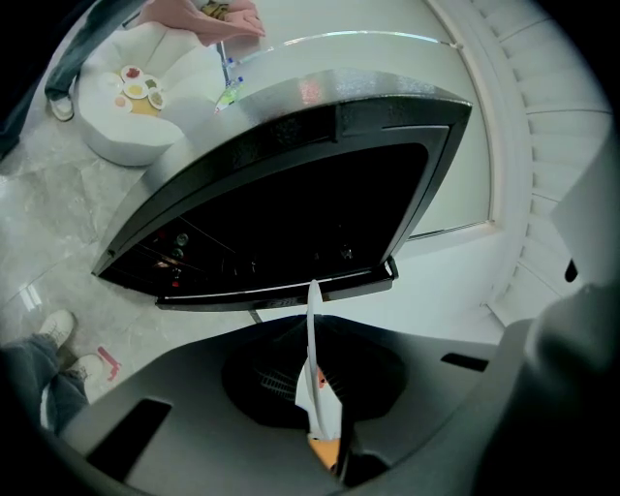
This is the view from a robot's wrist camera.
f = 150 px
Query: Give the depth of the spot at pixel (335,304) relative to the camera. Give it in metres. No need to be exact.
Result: 1.11 m
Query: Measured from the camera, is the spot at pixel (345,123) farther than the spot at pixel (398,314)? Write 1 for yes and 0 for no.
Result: 0
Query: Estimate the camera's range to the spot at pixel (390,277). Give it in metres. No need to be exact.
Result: 0.32 m
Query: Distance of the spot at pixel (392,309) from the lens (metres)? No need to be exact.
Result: 1.10 m
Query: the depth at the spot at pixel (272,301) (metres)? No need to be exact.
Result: 0.38 m
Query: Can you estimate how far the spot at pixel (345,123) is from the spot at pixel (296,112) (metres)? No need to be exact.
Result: 0.03 m
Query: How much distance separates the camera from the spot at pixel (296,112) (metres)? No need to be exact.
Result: 0.06 m
